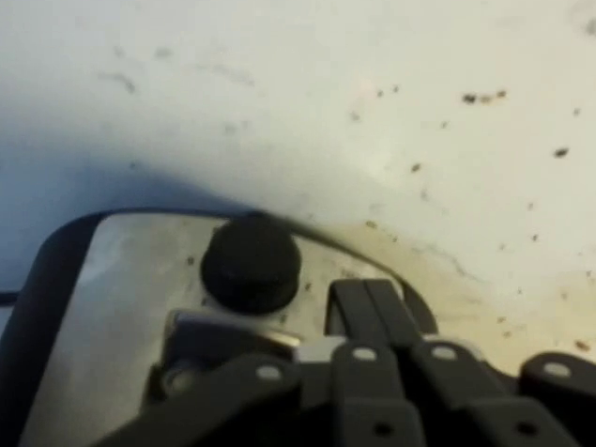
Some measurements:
In this picture, how far from the camera is the lever @ (x=226, y=339) (m)? 0.186 meters.
In this picture, how far from the camera is point (x=13, y=93) (m)? 0.217 meters.
In this picture, how far from the camera is point (x=332, y=348) (m)? 0.134 meters.
In this picture, how far from the camera is point (x=170, y=279) (m)? 0.198 meters.
